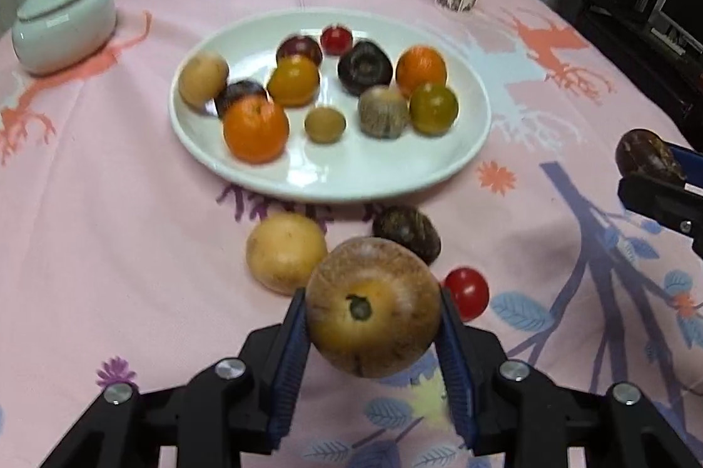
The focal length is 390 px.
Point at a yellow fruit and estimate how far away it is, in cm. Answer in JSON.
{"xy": [285, 250], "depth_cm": 19.5}
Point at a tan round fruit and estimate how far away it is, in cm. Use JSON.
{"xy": [371, 305], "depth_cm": 9.9}
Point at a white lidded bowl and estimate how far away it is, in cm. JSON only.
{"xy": [61, 20], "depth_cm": 27.2}
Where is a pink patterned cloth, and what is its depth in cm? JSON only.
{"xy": [59, 272], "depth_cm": 18.4}
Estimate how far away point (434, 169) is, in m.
0.272
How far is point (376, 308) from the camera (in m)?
0.098
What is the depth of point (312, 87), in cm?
29.0
